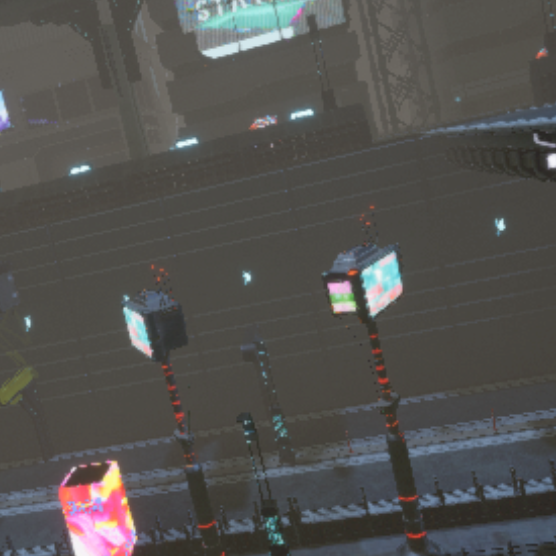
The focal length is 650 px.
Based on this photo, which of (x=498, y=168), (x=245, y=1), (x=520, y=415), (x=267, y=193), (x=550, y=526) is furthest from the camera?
(x=245, y=1)

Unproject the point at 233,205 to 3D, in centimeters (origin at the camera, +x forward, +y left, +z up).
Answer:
(3065, 226, 354)

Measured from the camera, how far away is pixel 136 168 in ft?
102

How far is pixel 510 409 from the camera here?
29312mm

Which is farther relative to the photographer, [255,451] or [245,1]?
[245,1]

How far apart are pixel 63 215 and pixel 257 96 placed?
16095 millimetres

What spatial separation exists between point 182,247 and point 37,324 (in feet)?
28.9

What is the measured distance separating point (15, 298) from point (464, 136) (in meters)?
21.8

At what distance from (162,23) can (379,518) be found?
32.1 metres

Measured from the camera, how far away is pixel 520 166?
20.1 meters

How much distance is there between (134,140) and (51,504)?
18.1 metres

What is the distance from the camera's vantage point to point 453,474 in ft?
82.4

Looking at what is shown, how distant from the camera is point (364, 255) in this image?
61.6ft

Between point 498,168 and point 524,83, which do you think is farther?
point 524,83

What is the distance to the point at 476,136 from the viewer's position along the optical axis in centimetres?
2344

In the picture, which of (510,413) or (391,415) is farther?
(510,413)

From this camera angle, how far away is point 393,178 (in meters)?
30.3

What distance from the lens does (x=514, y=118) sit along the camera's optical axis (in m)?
21.7

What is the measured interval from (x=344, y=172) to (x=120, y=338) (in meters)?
13.7

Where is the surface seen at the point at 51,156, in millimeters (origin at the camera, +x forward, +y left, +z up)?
(45318, 16755, 8990)

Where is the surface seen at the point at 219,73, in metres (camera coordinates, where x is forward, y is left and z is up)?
(39.69, 3.82, 12.86)

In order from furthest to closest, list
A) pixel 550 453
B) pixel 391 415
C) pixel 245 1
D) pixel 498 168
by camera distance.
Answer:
pixel 245 1
pixel 550 453
pixel 498 168
pixel 391 415

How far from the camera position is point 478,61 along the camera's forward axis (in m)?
39.4
